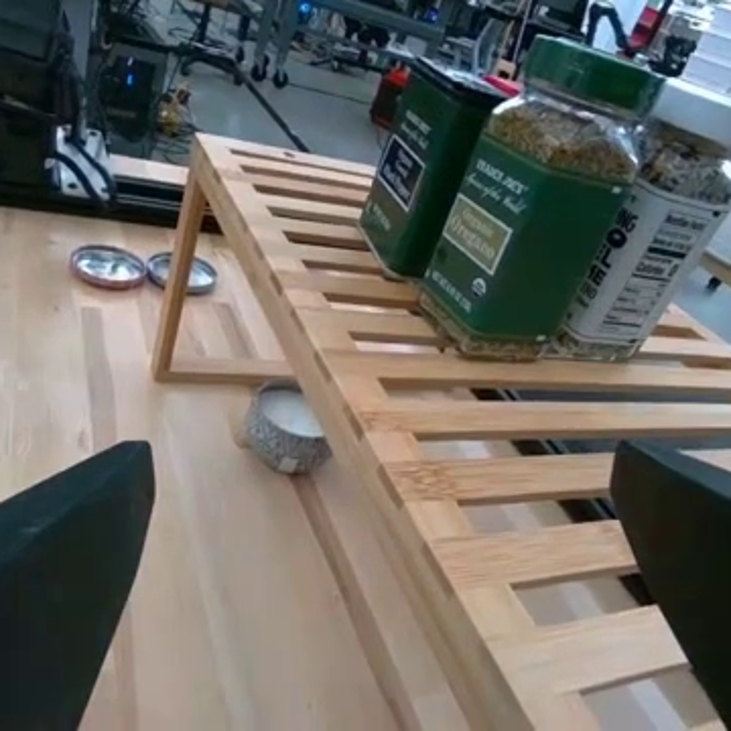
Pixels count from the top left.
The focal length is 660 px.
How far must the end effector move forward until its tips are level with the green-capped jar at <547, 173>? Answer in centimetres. About 12.3 centimetres.
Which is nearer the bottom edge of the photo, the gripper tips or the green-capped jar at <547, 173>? The gripper tips are closer to the bottom edge than the green-capped jar at <547, 173>.
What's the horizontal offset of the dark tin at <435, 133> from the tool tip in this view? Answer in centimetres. Close to 3.5 centimetres to the right.
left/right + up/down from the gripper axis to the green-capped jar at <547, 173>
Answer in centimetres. It's 6.1 centimetres to the right and 3.9 centimetres up.
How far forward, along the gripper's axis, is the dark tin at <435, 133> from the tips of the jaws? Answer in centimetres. Estimated 18.6 centimetres.
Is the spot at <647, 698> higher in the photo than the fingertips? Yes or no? No.
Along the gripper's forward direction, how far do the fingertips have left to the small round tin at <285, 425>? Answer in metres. Estimated 0.271 metres.
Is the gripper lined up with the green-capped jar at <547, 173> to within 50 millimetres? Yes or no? No
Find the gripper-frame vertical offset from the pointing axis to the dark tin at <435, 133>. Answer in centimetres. The gripper's vertical error to the dark tin at <435, 133>, expressed in its own frame, is 5.0 centimetres up.
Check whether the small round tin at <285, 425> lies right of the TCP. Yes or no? No
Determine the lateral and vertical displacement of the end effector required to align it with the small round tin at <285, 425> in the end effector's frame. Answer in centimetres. In the gripper frame, pointing the fingers straight at the small round tin at <285, 425> calls for a shift of 3.4 centimetres to the left and 12.1 centimetres down.
